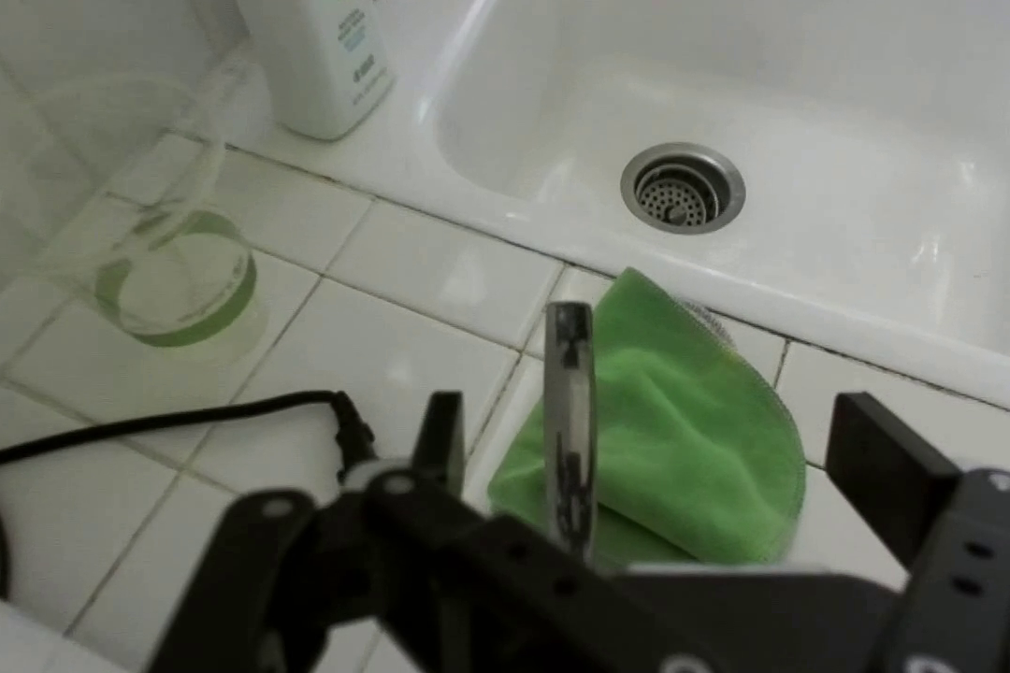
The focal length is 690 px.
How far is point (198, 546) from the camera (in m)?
0.29
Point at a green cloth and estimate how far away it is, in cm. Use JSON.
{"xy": [698, 437], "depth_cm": 28.1}
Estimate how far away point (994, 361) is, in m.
0.31
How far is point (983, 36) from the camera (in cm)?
55.2
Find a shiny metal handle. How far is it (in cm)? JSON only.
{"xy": [569, 379], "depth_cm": 15.8}
